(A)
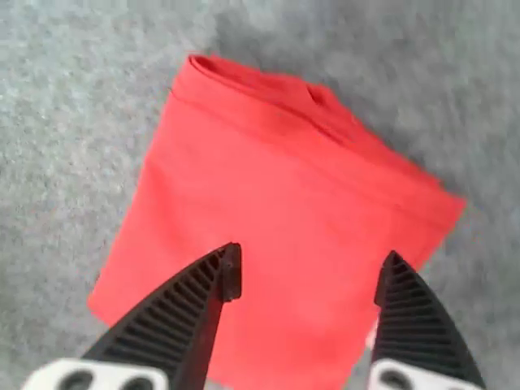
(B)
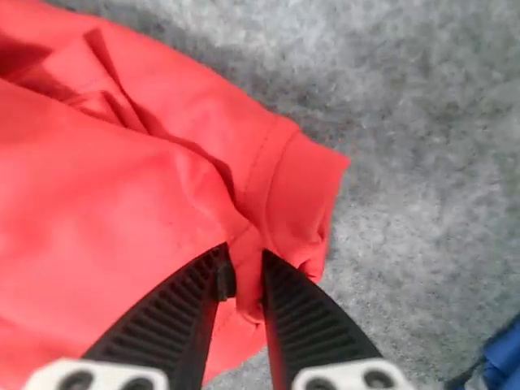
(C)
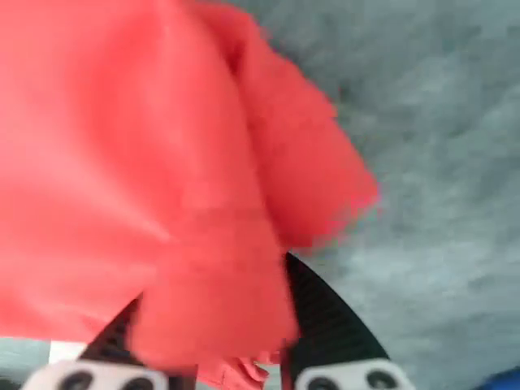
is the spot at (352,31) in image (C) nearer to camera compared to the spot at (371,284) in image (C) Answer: yep
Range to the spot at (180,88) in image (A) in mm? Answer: 198 mm
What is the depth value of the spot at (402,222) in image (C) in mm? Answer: 116 mm
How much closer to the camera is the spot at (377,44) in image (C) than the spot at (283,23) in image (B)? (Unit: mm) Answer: 41 mm
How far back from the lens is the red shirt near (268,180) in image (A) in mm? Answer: 203 mm
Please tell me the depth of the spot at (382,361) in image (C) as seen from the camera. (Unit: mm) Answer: 78 mm
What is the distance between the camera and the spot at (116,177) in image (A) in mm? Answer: 218 mm
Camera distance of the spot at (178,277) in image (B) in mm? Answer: 108 mm
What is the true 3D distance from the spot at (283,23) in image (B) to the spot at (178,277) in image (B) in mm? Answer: 89 mm
